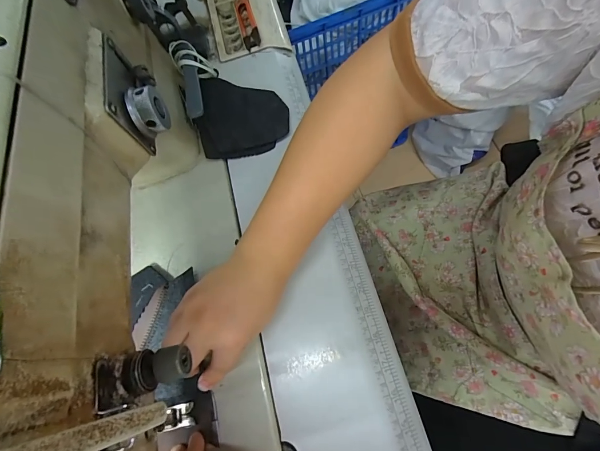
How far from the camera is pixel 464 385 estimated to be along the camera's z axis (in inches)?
16.48

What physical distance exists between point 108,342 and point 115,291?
3.2cm

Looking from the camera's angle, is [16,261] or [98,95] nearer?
[16,261]

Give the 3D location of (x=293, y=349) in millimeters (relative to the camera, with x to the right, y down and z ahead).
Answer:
(-6, 118, 309)

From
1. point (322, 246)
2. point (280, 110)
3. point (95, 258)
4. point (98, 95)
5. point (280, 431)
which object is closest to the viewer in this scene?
point (95, 258)

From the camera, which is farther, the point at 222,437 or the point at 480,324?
the point at 480,324

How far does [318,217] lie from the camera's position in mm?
297

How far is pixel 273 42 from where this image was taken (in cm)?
44.5

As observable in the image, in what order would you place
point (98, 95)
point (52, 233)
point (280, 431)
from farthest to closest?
point (280, 431), point (98, 95), point (52, 233)

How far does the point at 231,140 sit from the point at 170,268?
16.2 centimetres

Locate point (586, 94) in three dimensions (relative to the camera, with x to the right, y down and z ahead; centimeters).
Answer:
(18.3, -8.4, 20.6)

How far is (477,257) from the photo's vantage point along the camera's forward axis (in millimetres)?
407

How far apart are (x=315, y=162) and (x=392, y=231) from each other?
0.234 meters

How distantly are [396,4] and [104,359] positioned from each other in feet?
2.523

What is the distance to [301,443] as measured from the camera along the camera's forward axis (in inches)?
11.09

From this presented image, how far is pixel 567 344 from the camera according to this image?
9.72 inches

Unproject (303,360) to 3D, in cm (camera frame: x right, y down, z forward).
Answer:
(0.3, 12.7, 30.4)

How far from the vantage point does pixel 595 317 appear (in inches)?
8.96

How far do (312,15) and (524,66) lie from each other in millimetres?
630

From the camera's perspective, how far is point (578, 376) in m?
0.237

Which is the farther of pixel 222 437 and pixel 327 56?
pixel 327 56

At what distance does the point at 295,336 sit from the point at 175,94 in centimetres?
30.4

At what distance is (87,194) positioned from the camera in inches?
8.01
